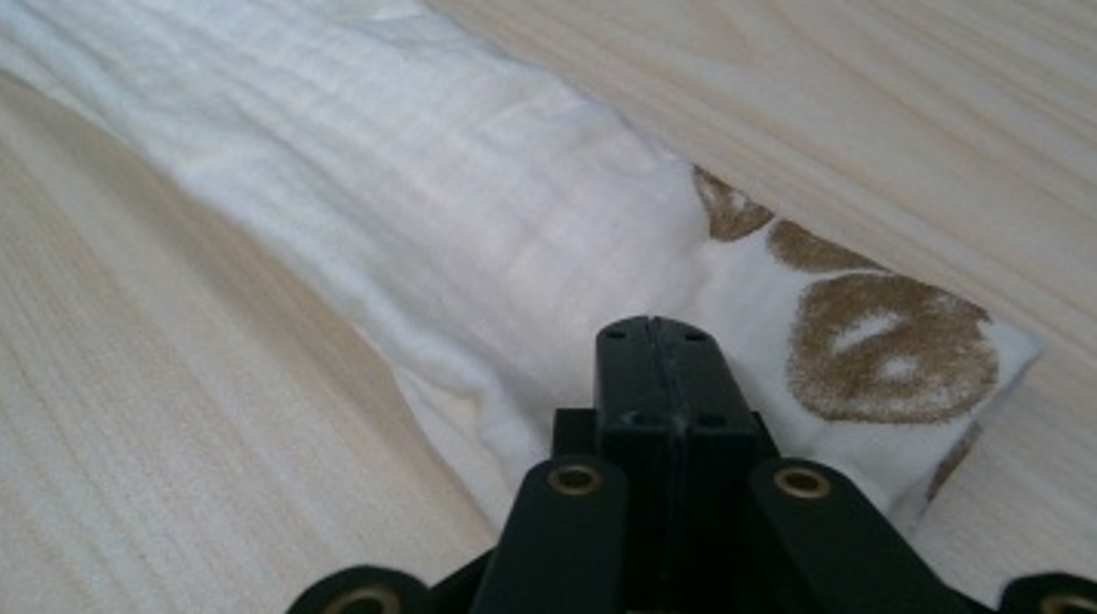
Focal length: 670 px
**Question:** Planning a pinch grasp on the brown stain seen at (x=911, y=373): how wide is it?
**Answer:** About 25mm, judging by the image.

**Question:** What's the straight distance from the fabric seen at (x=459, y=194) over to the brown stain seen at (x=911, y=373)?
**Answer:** roughly 77mm

